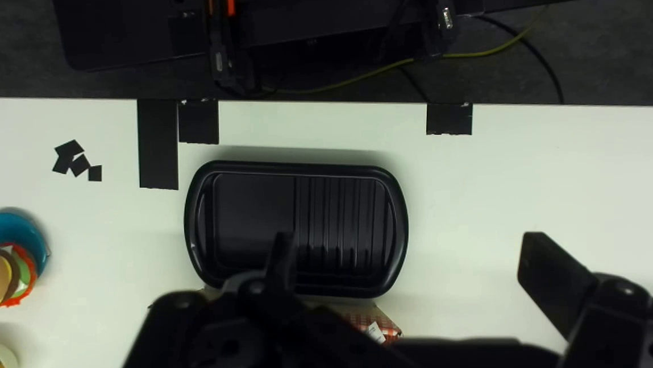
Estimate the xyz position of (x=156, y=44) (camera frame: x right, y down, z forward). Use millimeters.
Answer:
(-191, -156, 471)

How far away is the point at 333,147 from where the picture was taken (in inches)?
19.24

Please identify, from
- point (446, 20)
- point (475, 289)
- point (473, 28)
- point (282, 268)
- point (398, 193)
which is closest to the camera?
point (282, 268)

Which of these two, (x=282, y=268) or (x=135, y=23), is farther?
(x=135, y=23)

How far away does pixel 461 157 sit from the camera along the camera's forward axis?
47.7 cm

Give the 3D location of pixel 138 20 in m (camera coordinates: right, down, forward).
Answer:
(-0.209, -0.182, 0.469)

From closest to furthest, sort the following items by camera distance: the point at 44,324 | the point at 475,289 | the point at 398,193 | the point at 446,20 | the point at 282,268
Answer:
the point at 282,268 → the point at 446,20 → the point at 398,193 → the point at 475,289 → the point at 44,324

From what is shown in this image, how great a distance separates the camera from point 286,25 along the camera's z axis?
45.4 cm

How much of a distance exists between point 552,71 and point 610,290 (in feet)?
4.45

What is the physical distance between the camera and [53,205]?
53.1 cm

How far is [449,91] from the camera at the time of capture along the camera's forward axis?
1313 mm

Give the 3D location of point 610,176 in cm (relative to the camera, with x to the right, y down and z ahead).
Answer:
(31.6, -0.8, 46.5)

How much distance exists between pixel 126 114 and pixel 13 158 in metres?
0.16

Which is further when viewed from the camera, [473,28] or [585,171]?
[473,28]

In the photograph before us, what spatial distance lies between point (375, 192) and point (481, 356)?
0.40 metres

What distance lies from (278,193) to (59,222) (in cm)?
28.8

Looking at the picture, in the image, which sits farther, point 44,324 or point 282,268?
point 44,324

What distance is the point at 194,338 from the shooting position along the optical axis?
95 mm

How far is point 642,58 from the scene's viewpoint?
1240mm

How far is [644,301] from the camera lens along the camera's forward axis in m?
0.11

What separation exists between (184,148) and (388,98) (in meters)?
0.93

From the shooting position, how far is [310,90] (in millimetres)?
1347

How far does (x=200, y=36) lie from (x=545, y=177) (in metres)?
0.42
